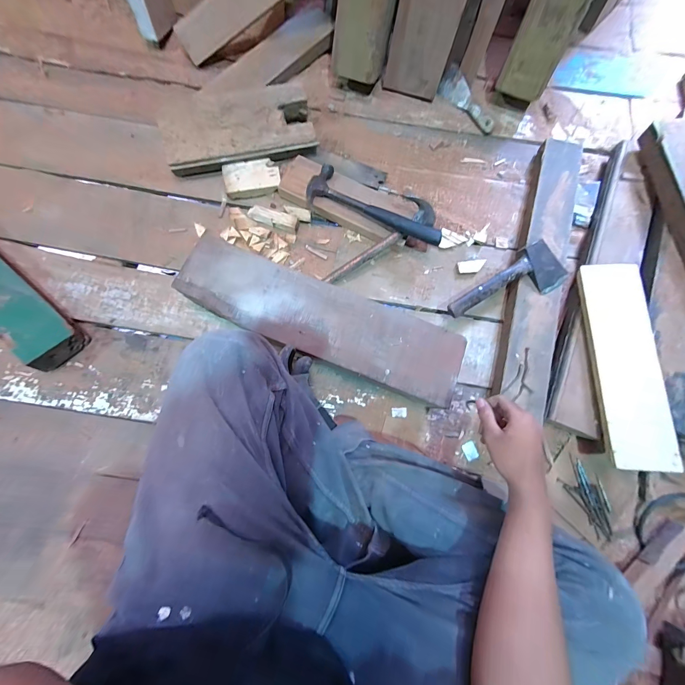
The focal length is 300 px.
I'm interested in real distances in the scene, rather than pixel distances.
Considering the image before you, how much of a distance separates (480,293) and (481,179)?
363 mm

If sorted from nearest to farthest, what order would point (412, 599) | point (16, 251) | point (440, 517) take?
point (412, 599), point (440, 517), point (16, 251)

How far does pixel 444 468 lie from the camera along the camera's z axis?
1.657ft

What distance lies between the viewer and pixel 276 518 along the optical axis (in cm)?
34.2

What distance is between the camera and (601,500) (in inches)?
23.40

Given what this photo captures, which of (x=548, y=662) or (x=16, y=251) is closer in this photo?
(x=548, y=662)

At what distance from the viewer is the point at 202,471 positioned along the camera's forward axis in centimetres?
33.4

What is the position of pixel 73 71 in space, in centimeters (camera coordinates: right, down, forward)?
(-71.6, -72.1, 78.7)

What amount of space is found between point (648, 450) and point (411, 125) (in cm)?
89.3

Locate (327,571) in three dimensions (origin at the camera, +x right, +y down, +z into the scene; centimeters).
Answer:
(-1.7, 26.6, 34.4)

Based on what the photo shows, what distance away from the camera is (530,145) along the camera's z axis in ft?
2.642

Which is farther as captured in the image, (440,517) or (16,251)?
(16,251)

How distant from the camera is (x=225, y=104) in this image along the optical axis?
678 mm

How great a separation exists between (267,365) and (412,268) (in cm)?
46.6

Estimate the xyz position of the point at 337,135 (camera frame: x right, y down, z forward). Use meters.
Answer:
(-0.013, -0.544, 0.779)

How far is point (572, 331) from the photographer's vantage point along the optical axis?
0.633 metres

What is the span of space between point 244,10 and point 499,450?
3.807 ft

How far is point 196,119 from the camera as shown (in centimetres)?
68.9

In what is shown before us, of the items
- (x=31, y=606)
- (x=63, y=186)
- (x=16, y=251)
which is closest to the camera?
(x=31, y=606)

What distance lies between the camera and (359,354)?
1.841 ft

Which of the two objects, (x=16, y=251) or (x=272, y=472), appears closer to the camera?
(x=272, y=472)

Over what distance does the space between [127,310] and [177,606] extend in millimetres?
579

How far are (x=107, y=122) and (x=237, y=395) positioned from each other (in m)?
0.925
